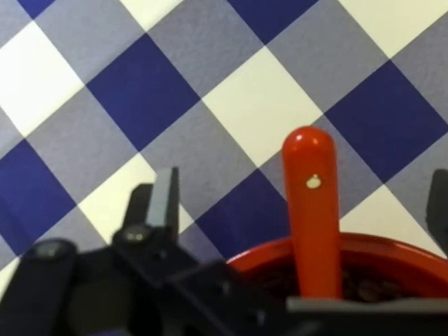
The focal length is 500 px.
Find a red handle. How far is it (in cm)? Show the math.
Pixel: (307, 150)
Edges: (289, 215), (339, 211)
Size in the image = sqrt((339 - 289)^2 + (215 - 211)^2) = 50 px
Actual size: about 1.7 cm
Distance = focal length * actual size / size in the image = 500 * 1.7 / 50 = 17.0 cm
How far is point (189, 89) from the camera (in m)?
0.252
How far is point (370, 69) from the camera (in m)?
0.245
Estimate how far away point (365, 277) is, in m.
0.219
